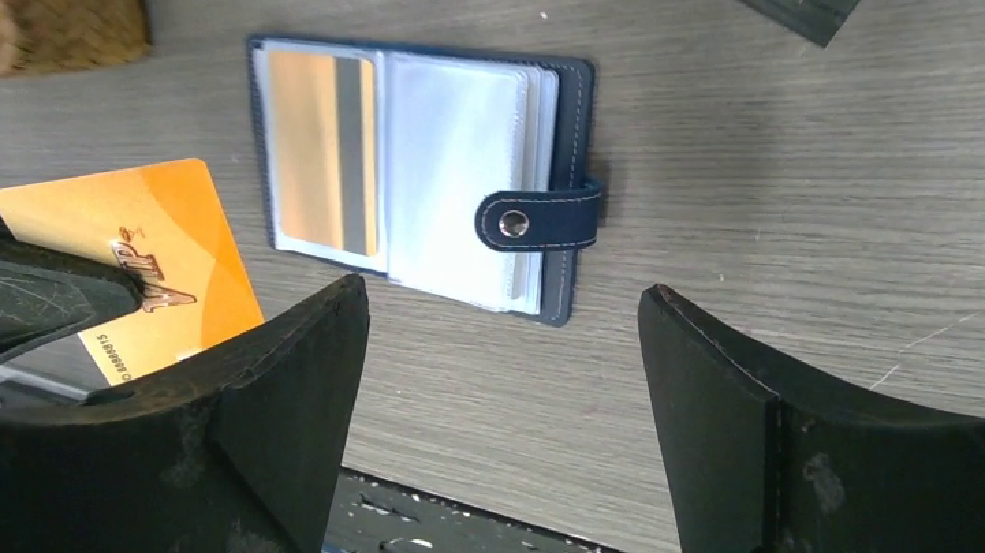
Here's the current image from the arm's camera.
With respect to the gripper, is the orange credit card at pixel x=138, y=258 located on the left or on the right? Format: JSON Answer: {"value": "left"}
